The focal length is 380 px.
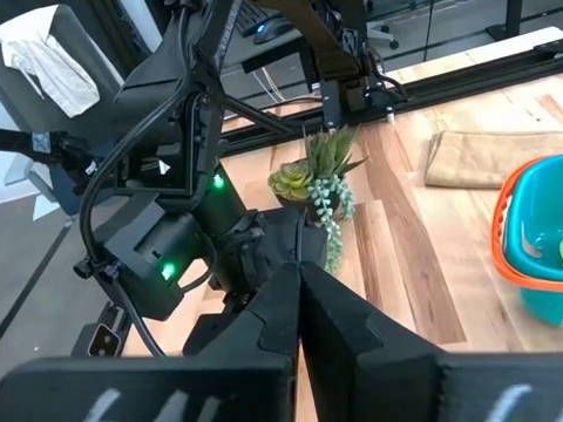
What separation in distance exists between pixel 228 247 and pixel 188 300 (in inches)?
10.40

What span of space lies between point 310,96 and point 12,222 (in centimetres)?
298.0

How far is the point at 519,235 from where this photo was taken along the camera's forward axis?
341mm

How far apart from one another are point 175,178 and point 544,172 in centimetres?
35.8

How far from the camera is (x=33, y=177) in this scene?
1.630 m

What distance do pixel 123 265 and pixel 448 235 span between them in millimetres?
392

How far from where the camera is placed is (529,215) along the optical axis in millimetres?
402

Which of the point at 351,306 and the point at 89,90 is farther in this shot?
the point at 89,90

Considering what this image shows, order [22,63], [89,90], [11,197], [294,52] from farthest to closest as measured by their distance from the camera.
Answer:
[11,197] → [89,90] → [22,63] → [294,52]

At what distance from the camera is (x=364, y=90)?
27.67 inches

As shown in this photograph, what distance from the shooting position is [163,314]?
24.6 cm

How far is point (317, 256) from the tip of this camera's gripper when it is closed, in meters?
0.212

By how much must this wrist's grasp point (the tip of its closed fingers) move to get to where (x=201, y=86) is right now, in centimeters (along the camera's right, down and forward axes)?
(-5.8, -10.0, 13.5)

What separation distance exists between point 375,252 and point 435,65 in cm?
50.3

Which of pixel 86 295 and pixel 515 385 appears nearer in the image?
pixel 515 385

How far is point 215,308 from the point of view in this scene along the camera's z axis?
0.493m

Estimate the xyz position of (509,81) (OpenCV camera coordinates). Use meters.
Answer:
(0.393, -0.224, 0.671)

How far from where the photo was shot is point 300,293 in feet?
0.281

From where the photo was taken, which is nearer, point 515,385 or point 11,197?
point 515,385

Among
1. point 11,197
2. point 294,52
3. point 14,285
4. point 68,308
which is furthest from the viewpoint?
point 11,197

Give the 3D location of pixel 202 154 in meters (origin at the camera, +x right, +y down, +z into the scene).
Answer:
(-0.052, -0.037, 0.248)

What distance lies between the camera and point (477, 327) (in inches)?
15.04

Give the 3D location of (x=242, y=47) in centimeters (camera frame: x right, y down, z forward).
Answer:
(-11.6, -48.0, 111.2)

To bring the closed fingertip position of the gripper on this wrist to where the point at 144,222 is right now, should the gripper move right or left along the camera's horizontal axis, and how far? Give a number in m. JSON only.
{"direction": "left", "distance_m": 0.093}

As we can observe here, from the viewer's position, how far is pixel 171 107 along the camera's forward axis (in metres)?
0.238

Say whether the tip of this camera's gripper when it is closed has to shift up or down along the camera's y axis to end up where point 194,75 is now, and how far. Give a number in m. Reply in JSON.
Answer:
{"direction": "up", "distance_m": 0.105}

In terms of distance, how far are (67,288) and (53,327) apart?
245 mm
